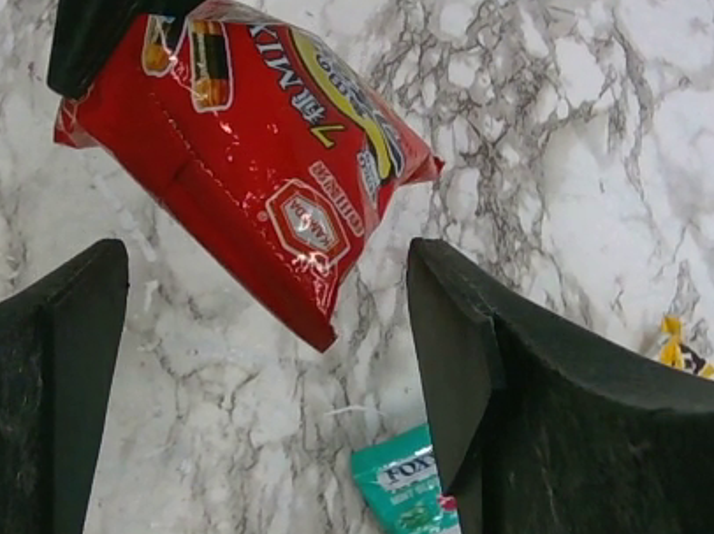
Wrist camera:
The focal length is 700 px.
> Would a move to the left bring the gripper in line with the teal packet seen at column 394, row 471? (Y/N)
N.
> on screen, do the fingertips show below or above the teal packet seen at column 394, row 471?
In the frame, the fingertips are above the teal packet seen at column 394, row 471.
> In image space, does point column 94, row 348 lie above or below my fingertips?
Point column 94, row 348 appears below the fingertips in the image.
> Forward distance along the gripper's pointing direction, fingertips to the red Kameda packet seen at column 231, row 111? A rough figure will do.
3 cm more.
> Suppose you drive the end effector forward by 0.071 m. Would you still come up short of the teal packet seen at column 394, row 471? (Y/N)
N.
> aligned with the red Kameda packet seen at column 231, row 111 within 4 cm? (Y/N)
Y.
